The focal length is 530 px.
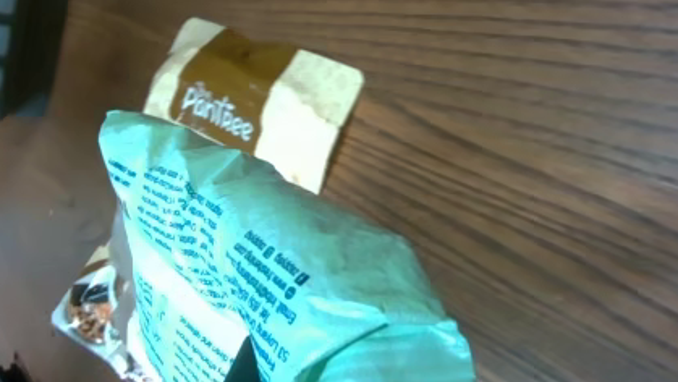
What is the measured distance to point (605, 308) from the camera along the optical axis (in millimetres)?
176

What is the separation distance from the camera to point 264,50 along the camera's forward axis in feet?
0.922

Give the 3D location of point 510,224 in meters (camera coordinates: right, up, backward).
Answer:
(0.064, -0.012, -0.198)

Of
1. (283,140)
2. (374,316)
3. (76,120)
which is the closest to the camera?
(374,316)

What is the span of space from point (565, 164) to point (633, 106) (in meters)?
0.028

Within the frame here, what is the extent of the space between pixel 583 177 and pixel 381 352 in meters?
0.135

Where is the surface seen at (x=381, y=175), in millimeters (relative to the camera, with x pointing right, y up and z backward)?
(19, 7, -236)

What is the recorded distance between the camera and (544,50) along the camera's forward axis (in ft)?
0.625

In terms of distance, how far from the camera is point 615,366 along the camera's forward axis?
0.571 ft

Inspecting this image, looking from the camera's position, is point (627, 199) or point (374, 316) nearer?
point (374, 316)

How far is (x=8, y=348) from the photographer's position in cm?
54.4

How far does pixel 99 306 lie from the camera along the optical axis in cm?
32.6

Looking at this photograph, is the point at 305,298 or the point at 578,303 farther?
the point at 578,303

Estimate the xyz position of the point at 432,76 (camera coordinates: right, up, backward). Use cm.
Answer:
(3.9, 4.8, -22.0)

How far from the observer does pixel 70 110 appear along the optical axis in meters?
0.458

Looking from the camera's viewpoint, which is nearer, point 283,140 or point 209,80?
point 283,140

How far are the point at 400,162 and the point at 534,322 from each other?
0.083 meters

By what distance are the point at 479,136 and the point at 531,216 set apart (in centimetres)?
3.6

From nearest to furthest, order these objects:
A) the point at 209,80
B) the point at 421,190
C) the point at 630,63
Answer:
the point at 630,63, the point at 421,190, the point at 209,80

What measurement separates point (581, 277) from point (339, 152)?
0.119 meters

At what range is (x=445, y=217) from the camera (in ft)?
0.706

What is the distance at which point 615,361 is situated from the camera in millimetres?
174

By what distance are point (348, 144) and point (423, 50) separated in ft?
0.182
